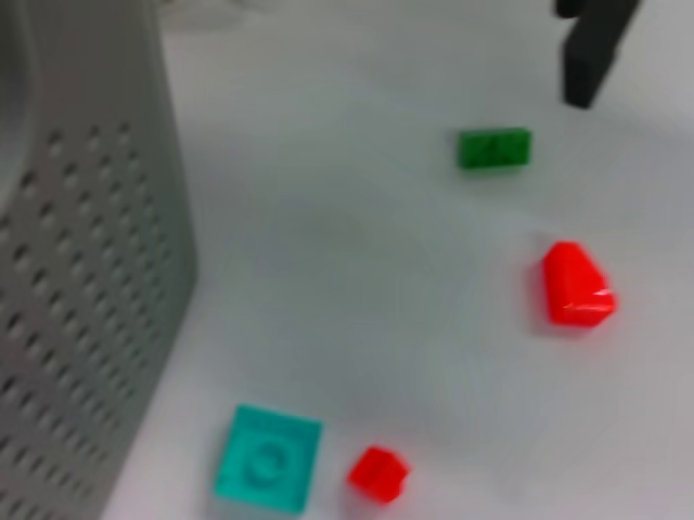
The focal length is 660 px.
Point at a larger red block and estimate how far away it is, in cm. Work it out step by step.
Position in the image: (575, 284)
Edges: (570, 241), (584, 326)
Size in the image = √((584 − 570)² + (326 − 241)²) = 86 px
Physical size ≈ 3.5 cm
Distance = focal length × physical size ÷ size in the image = 660 × 3.5 ÷ 86 = 26.9 cm
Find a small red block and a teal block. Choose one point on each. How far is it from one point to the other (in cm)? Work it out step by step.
Small red block: pixel (378, 473), depth ≈ 22.8 cm
Teal block: pixel (268, 458), depth ≈ 23.3 cm
Gap in the image plane ≈ 3.9 cm
Depth gap = 23.3 − 22.8 = 0.5 cm
Straight-line distance = √(gap in the image plane² + depth gap²) = √(3.9² + 0.5²) = 3.9 cm
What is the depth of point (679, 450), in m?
0.252
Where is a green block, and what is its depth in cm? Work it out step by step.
Position in the image: (493, 148)
Edges: (458, 150), (531, 146)
Size in the image = √((531 − 458)² + (150 − 146)²) = 73 px
Physical size ≈ 3.3 cm
Distance = focal length × physical size ÷ size in the image = 660 × 3.3 ÷ 73 = 29.8 cm
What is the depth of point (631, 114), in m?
0.330
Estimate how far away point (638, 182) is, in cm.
31.0
